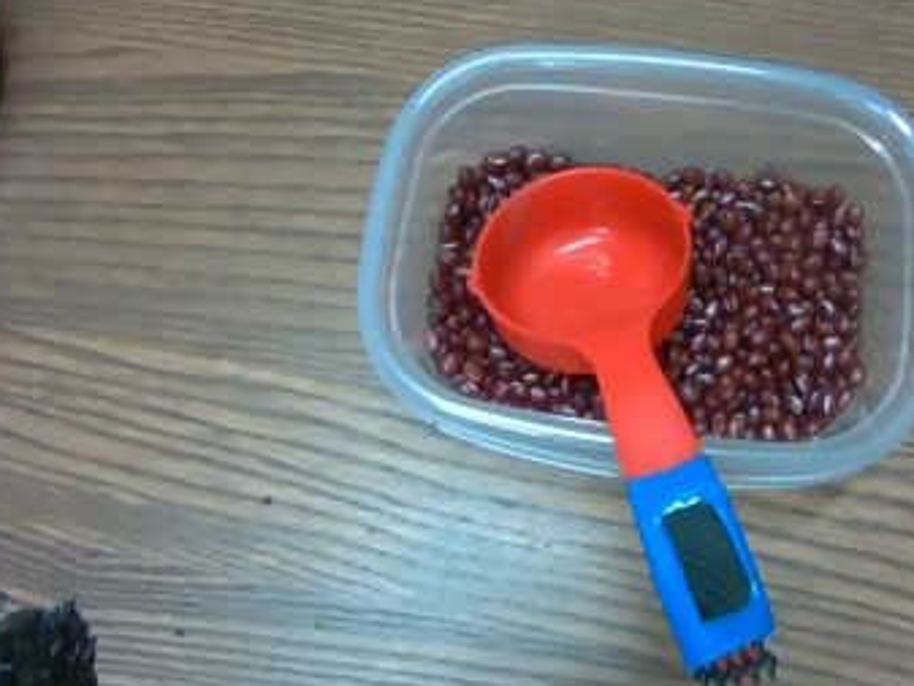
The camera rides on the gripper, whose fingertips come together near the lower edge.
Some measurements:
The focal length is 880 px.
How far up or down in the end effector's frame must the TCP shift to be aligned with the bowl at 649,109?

It's 23 mm up in the gripper's frame.

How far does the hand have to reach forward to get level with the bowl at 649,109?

201 mm in the pointing direction.

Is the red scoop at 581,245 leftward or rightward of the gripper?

The red scoop at 581,245? right.

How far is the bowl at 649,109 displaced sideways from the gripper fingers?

Close to 37 mm to the right.

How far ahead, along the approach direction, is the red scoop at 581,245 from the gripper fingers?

198 mm or so.

